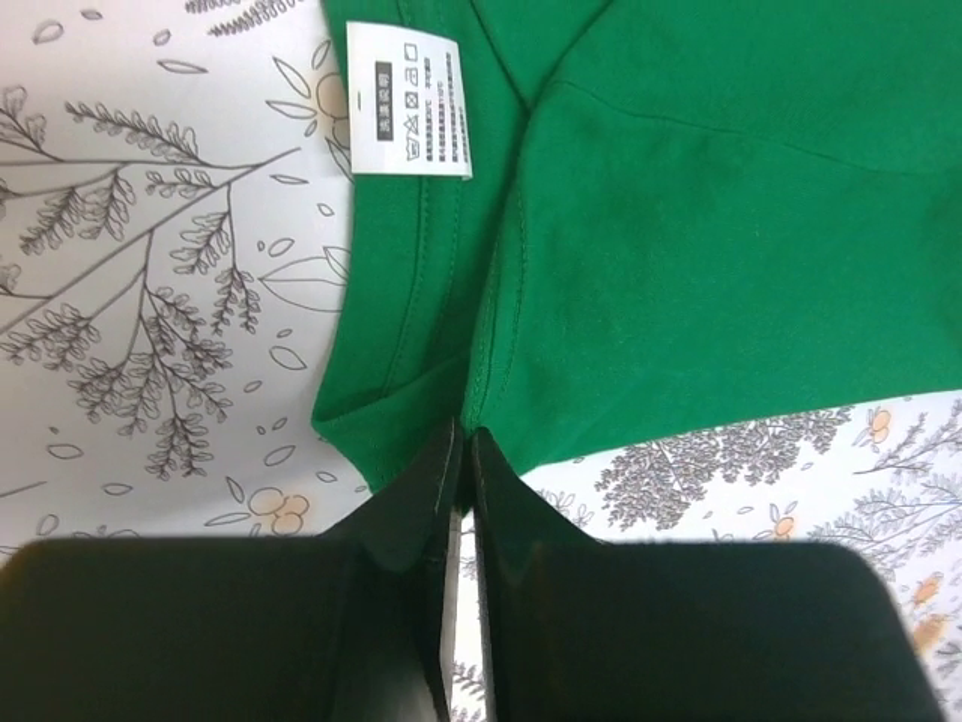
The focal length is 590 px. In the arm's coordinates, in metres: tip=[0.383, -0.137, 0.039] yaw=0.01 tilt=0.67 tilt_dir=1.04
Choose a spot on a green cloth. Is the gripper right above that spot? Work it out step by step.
Green cloth: pixel (702, 232)
Spot straight below the gripper: (450, 422)
Error right in the picture ≈ 0.065 m
Error up in the picture ≈ 0.049 m
Picture right, in the arm's axes = (cos(yaw), sin(yaw)) = (cos(0.01), sin(0.01)) = (1.000, 0.010)
Picture up, in the arm's axes = (-sin(yaw), cos(yaw)) = (-0.010, 1.000)
Move = error right * picture right + error up * picture up = 0.065 * (1.000, 0.010) + 0.049 * (-0.010, 1.000) = (0.065, 0.050) m
Target = tip + move = (0.383, -0.137) + (0.065, 0.050) = (0.448, -0.087) m
Distance to move = sqrt(0.065^2 + 0.050^2) = 0.082 m
Lined up (within 0.02 m)? 0.082 >= 0.02, so no
